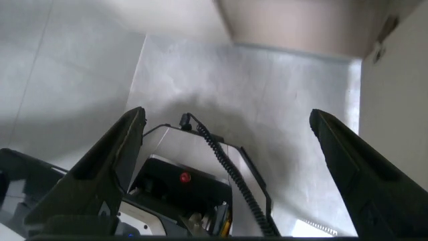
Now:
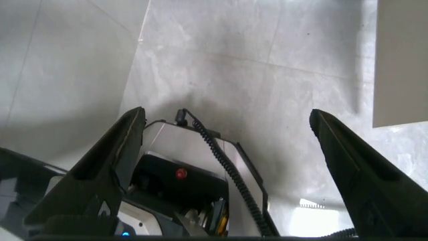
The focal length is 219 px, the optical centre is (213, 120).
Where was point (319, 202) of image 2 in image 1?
out of view
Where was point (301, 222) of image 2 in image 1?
out of view
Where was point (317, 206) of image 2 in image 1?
out of view
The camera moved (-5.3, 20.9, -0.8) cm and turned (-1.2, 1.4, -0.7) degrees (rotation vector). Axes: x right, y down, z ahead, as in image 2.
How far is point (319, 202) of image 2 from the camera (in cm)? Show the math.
Match in image 1: out of view, so can't triangulate
Depth by eye ≈ 69.9 cm
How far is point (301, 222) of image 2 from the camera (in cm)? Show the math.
Match in image 1: out of view, so can't triangulate
Depth by eye ≈ 70.7 cm
